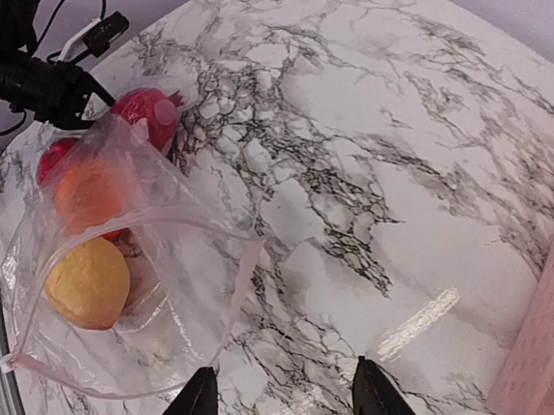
Depth to the zip-top bag @ <175, 309>, please. 25.5 cm
What's the z-distance of the surface at <137, 101> from the camera? 28.3 cm
Quick sanity check: the surface at <368, 145> more than 70 cm out from the camera? nope
Looking at this photo, what's the depth of the surface at <205, 243>? 27.3 cm
The surface at <144, 252> vs the surface at <0, 274>: is the first one farther from the camera? nope
Can you tell if the surface at <515, 46> is more than 20 cm away from the camera? yep
